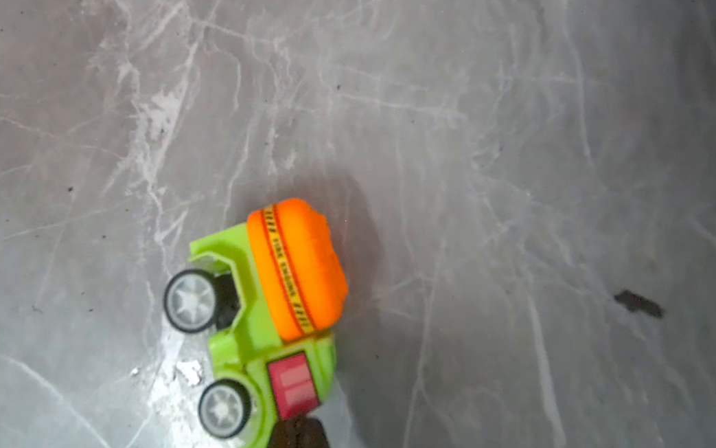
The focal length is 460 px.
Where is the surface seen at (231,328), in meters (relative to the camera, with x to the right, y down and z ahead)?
(-0.028, 0.021, 0.101)

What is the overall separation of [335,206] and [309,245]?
0.027 metres

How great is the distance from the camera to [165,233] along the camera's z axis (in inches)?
5.09

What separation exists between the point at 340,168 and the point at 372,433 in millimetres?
65

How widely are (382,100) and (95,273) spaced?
0.096 m

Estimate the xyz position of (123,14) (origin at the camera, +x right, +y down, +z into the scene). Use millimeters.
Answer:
(-75, -62, 132)

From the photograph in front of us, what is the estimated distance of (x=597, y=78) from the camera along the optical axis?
0.410 feet

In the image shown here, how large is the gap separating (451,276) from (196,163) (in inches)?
3.01

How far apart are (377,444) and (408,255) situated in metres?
0.045

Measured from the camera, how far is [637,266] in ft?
0.404

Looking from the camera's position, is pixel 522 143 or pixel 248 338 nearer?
pixel 248 338

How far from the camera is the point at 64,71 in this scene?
133mm

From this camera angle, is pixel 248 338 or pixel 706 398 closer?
pixel 248 338

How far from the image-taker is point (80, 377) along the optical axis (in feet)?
0.424

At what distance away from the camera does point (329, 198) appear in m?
0.127

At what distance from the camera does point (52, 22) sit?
0.134 meters

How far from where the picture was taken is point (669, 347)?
4.82 inches

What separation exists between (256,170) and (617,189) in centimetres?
9.3

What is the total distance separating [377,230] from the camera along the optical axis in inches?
4.98

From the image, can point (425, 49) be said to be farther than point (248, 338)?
Yes

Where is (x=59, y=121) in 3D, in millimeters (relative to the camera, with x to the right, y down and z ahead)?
(-94, -30, 132)
